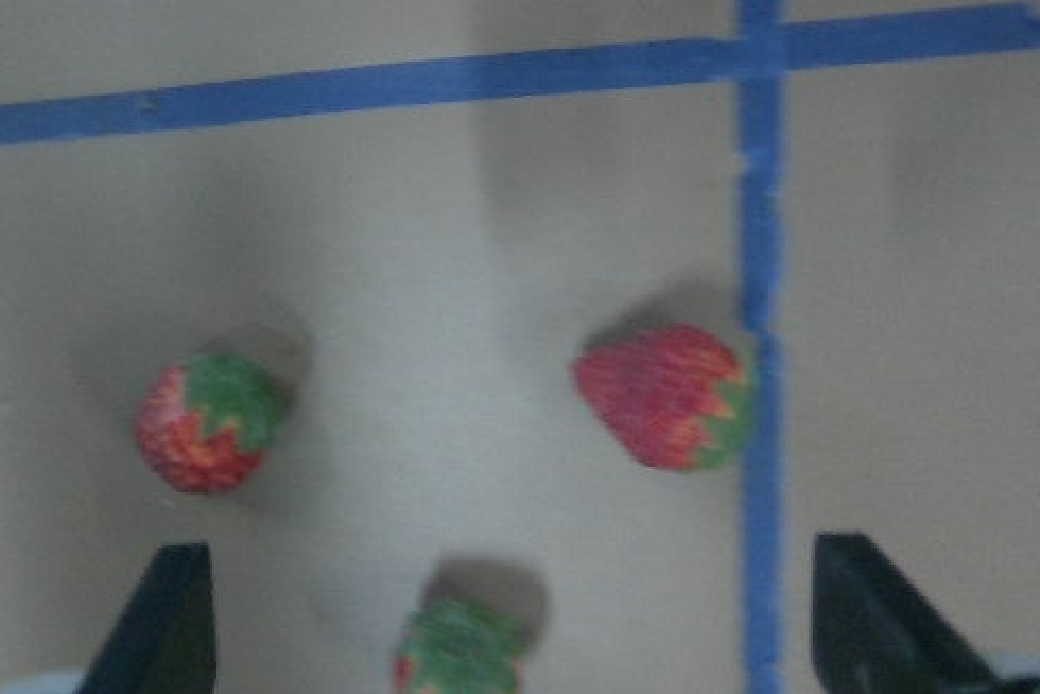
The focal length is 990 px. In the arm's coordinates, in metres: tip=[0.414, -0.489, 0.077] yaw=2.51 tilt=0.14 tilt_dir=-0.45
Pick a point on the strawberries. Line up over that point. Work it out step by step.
Strawberries: at (211, 423)
Going straight down, the gripper lands at: (530, 408)
Offset right in the picture ≈ -0.070 m
Offset up in the picture ≈ 0.004 m
Picture right, in the arm's axes = (cos(yaw), sin(yaw)) = (cos(2.51), sin(2.51)) = (-0.807, 0.590)
Picture up, in the arm's axes = (-sin(yaw), cos(yaw)) = (-0.590, -0.807)
Move = offset right · picture right + offset up · picture up = -0.070 · (-0.807, 0.590) + 0.004 · (-0.590, -0.807) = (0.054, -0.045) m
Goal = tip + move = (0.414, -0.489) + (0.054, -0.045) = (0.468, -0.534) m
Length of the move = √(0.054² + (-0.045)²) = 0.070 m
Lined up to begin with (within 0.02 m)? 0.070 ≥ 0.02, so no
